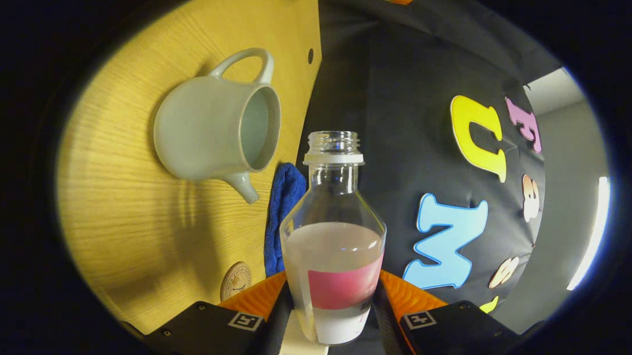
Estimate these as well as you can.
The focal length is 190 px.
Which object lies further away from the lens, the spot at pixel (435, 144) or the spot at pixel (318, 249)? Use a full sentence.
Looking at the spot at pixel (435, 144) and the spot at pixel (318, 249), the one further back is the spot at pixel (435, 144).

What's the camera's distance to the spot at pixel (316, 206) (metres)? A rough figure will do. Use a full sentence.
From the lens, the spot at pixel (316, 206) is about 0.09 m away.

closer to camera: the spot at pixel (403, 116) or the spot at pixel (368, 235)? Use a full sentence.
For the spot at pixel (403, 116) versus the spot at pixel (368, 235), closer to the camera is the spot at pixel (368, 235).

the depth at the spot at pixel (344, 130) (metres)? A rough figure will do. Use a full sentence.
The spot at pixel (344, 130) has a depth from the camera of 0.47 m.

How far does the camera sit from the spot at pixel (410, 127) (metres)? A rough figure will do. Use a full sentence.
The picture puts the spot at pixel (410, 127) at a depth of 0.44 m.

